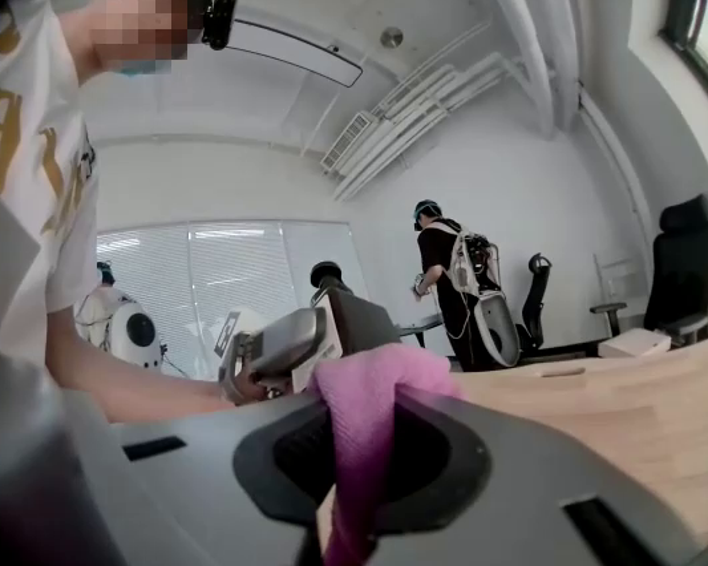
From the camera, how far is point [253, 223]? Reply in plain English. Roughly 224 centimeters from the viewpoint.
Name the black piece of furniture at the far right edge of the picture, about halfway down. An office chair
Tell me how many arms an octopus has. Eight
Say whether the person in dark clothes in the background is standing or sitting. Standing
how much farther is point [296, 165] compared to the spot at [347, 316]
Reply in plain English. About 256 centimeters further away.
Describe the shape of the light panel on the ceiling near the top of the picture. It is a long, narrow rectangle that looks slightly curved.
